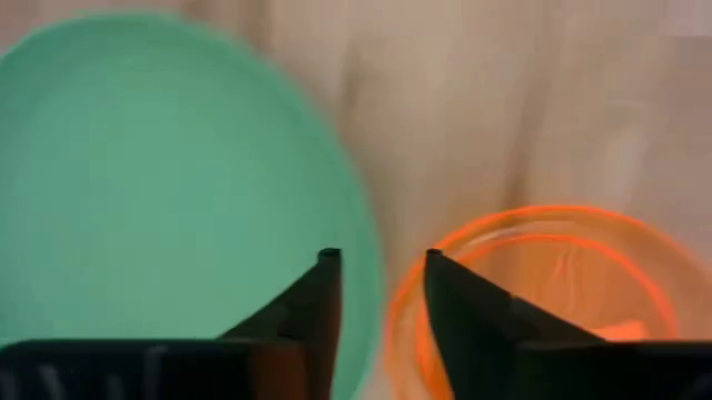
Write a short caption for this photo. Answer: Gripper above a green plate and orange-rimmed container
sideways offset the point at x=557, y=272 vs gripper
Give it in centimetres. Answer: 9.1 cm right
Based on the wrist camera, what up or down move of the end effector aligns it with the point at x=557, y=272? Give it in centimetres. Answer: 4.0 cm down
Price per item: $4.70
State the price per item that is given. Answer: $4.70
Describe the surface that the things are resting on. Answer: They are on a light brown surface that looks like wood.
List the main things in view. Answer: Green plate, clear orange-rimmed container, black gripper fingers
